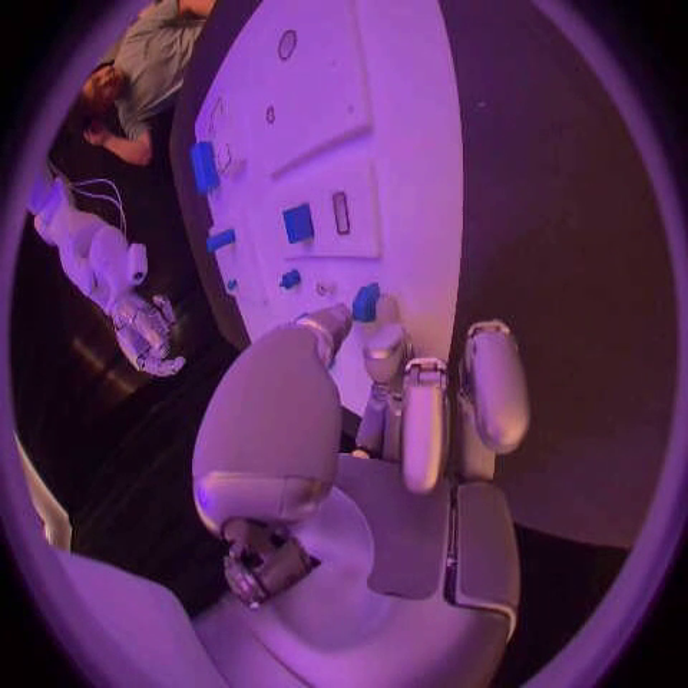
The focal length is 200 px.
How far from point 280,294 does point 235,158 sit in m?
0.14

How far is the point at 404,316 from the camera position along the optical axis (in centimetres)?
13.7

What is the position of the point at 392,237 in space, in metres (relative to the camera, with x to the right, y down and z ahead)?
(0.029, -0.055, 0.116)

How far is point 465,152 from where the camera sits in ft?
0.23

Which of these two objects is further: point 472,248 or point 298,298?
point 298,298

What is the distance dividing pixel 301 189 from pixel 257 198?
0.252ft

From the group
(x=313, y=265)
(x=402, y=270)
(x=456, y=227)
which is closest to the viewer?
(x=456, y=227)

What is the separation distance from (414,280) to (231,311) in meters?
0.40

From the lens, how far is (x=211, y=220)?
272 millimetres

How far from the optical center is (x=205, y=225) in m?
0.30

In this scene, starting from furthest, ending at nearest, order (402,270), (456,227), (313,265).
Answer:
1. (313,265)
2. (402,270)
3. (456,227)

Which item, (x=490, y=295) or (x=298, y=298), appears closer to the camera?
(x=490, y=295)

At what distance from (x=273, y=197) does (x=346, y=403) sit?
205mm

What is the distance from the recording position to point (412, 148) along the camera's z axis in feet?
0.28

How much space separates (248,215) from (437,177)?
8.03 inches

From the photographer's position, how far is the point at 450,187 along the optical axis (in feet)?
0.27

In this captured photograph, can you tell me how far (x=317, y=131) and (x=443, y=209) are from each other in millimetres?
93

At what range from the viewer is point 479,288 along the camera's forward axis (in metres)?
0.10

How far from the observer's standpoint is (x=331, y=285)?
167 mm

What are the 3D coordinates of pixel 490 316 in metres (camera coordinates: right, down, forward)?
(0.089, -0.014, 0.100)

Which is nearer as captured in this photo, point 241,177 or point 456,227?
point 456,227

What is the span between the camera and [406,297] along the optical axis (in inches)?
5.10

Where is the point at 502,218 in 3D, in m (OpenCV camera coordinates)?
(0.082, -0.053, 0.074)
